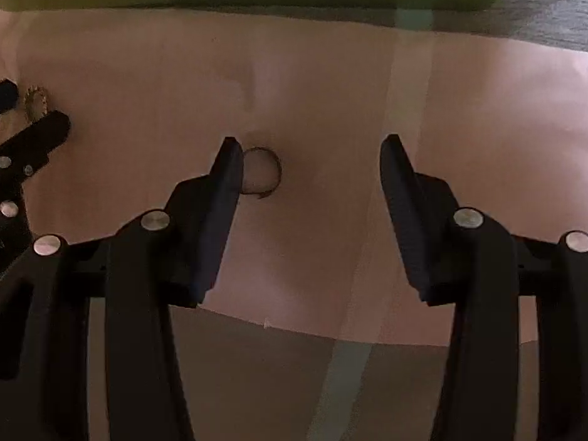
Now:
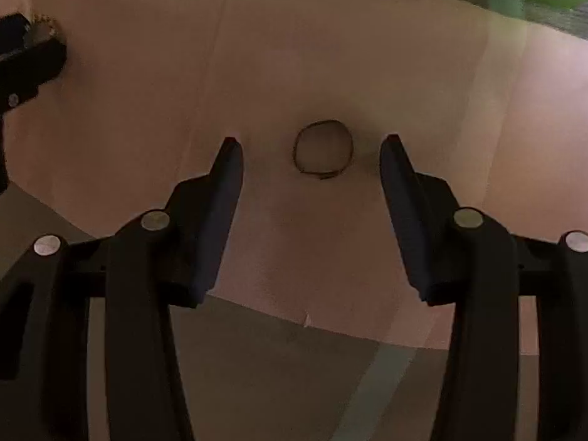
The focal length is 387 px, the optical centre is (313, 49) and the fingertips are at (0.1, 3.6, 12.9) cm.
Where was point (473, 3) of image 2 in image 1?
[384, 24]
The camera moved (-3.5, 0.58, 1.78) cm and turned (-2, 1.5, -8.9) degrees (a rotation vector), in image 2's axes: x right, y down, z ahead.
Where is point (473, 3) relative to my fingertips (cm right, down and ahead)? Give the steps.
In image 1: (384, 24)
Lens distortion: too large to triangulate
Estimated depth ≈ 13.8 cm
Right of the camera ≈ 6.1 cm
Down from the camera ≈ -1.8 cm
From the fingertips = (right, down, depth) − fingertips = (6.1, -1.8, 13.8) − (0.1, 3.6, 12.9) = (6.0, -5.4, 0.9) cm
Between the fingers? no
